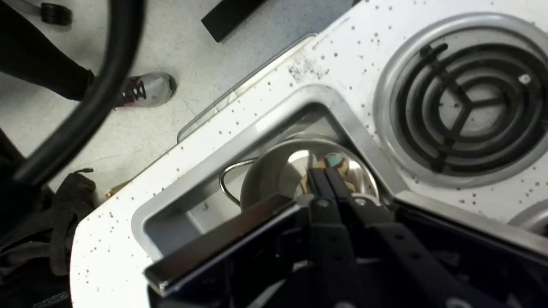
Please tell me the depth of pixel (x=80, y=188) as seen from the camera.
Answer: About 96.0cm.
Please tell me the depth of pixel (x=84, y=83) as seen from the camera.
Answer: About 88.9cm.
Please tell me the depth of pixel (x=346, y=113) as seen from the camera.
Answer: About 26.1cm.
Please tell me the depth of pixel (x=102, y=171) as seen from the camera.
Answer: About 103.2cm.
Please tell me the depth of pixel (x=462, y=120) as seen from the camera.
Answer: About 24.2cm.
